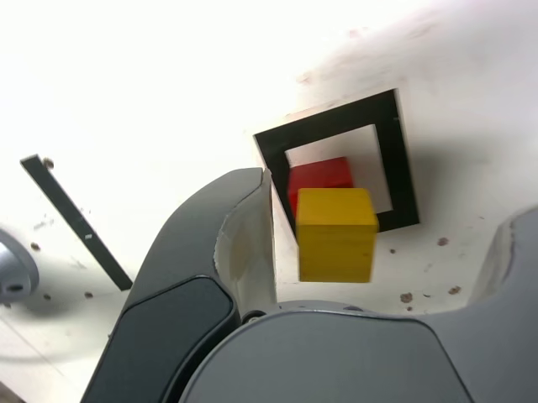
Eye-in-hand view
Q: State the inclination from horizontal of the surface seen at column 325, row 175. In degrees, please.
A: approx. 89°
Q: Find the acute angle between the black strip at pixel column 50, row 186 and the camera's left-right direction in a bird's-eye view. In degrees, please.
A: approx. 68°
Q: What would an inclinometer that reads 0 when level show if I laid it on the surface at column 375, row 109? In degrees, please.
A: approx. 0°
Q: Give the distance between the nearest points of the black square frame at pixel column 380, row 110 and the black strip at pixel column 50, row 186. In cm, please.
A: approx. 17.2 cm
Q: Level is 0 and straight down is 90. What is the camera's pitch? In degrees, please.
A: approx. 59°
